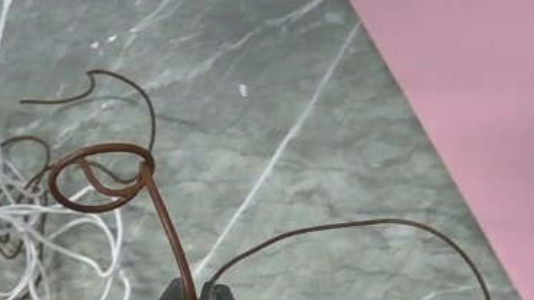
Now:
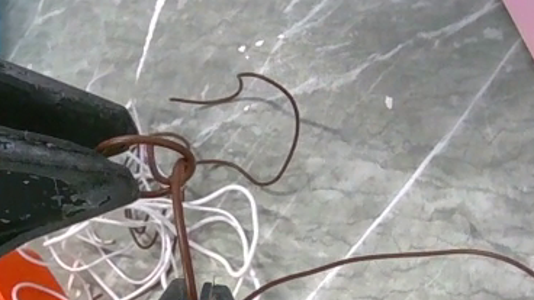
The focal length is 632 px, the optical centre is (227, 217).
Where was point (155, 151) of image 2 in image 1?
[12, 156]
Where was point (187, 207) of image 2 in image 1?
[51, 212]
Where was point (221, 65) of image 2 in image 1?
[75, 63]
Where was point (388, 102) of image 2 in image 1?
[242, 90]
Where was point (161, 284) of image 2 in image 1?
[31, 294]
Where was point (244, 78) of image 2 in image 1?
[95, 76]
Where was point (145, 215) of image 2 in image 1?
[7, 223]
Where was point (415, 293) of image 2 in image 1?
[282, 276]
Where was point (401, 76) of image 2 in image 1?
[252, 63]
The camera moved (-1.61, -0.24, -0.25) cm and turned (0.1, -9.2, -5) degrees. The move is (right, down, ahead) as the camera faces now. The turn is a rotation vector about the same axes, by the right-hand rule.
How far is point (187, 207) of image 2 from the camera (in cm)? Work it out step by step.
Match in image 1: (51, 212)
Lens distortion: small
Without the rotation = (51, 212) rotated by (-0.1, 9.2, 5) degrees = (157, 203)
Disparity in x = 157 - 187 = -30 px
Pixels from centre = 157 - 227 = -70 px
Depth = (focal length * move right - pixels from centre * move ahead) / disparity = (632 * (-1.61) - (-70) * (-0.25)) / (-30) = (-1017.52 - 17.5) / (-30) = -1035.02 / (-30) = 34.5 cm
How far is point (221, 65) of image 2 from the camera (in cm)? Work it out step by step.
Match in image 1: (75, 63)
Lens distortion: small
Without the rotation = (75, 63) rotated by (-0.1, 9.2, 5) degrees = (193, 60)
Disparity in x = 193 - 221 = -28 px
Pixels from centre = 193 - 227 = -34 px
Depth = (focal length * move right - pixels from centre * move ahead) / disparity = (632 * (-1.61) - (-34) * (-0.25)) / (-28) = (-1017.52 - 8.5) / (-28) = -1026.02 / (-28) = 36.6 cm
